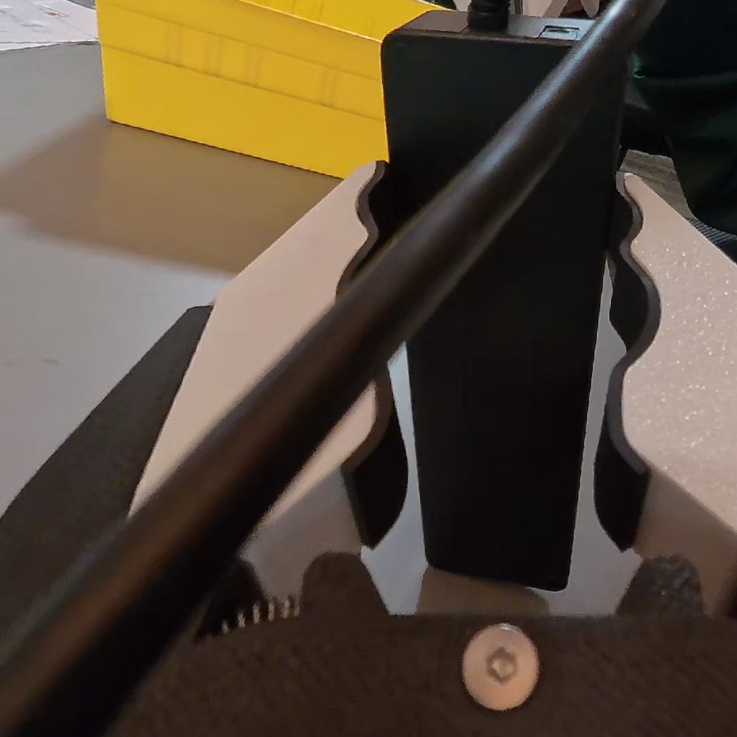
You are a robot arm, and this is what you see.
How far is the black USB hub at (x=500, y=295) from me, looking through this camera? In cm, please. Just the number. Answer: 13.4
How far is the yellow bin at (x=245, y=47) from me, looking through this camera? In cm, please. Just the number. Answer: 38.1
How far is point (x=584, y=76) from me, looking through this camera? In cm, please. Just the number. Answer: 6.9
How far is point (x=190, y=51) from me, looking through this camera? In cm, please. Just the number. Answer: 38.8
How far is point (x=32, y=461) from me, looking through this camera? In cm, please. Just the number. Answer: 23.7
How far is point (x=84, y=186) from me, looking through this camera? In cm, please. Just the number. Answer: 36.7
Which sits closer to the camera, point (x=353, y=312) or point (x=313, y=270), in this frame? Answer: point (x=353, y=312)
